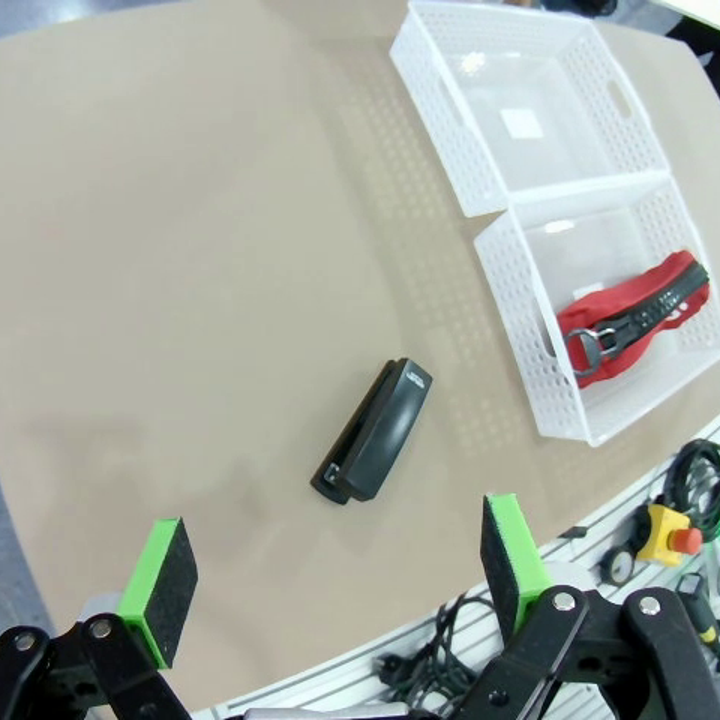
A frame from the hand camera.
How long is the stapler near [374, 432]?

0.120 meters

